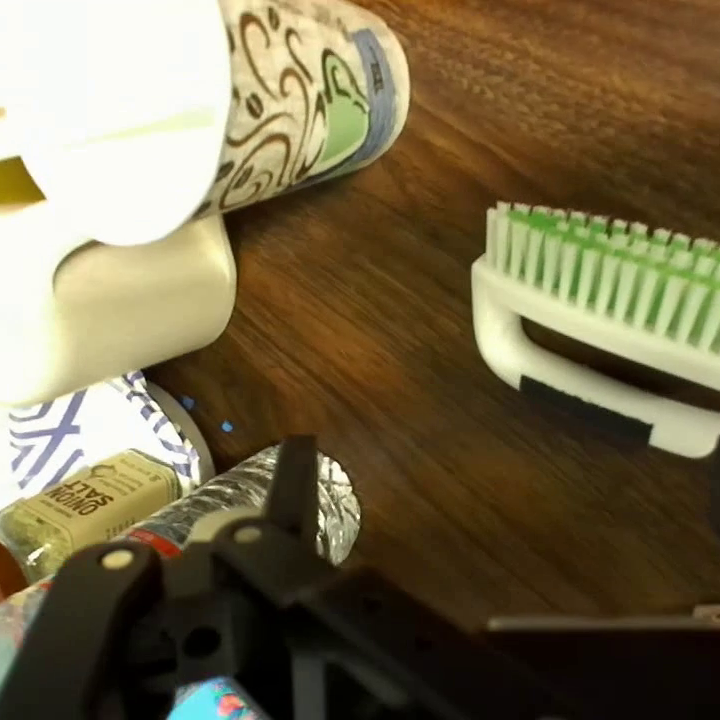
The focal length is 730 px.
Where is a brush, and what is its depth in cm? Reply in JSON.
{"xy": [701, 308], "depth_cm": 20.6}
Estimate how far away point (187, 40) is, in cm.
18.0
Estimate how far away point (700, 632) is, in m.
0.092
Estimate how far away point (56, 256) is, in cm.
26.6
